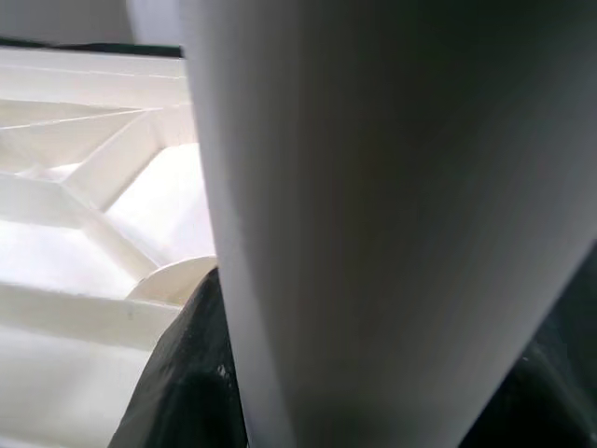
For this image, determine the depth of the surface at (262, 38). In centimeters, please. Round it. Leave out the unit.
4
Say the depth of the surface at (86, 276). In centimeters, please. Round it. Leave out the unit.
18
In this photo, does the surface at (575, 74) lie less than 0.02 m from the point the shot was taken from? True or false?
False
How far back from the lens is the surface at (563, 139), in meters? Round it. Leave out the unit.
0.04
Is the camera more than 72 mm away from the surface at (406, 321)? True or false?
False
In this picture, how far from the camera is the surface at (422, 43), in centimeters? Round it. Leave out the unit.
4
